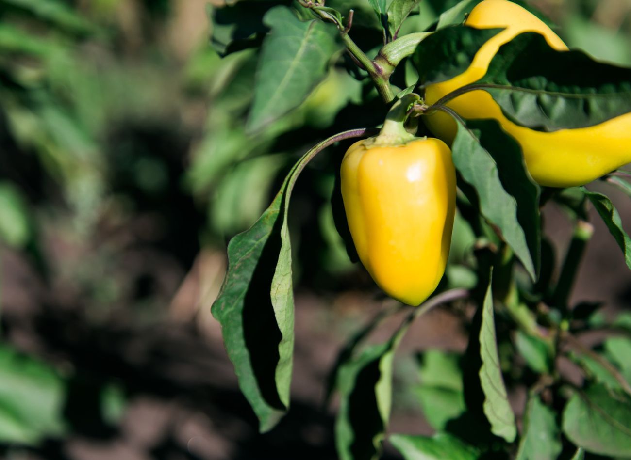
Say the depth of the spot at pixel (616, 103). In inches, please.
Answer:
16.1 inches
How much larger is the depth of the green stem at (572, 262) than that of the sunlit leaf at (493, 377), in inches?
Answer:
3.6 inches
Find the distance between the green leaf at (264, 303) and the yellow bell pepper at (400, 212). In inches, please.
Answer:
4.1 inches
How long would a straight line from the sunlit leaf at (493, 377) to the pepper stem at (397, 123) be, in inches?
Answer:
5.8 inches
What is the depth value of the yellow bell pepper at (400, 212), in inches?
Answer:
17.5 inches
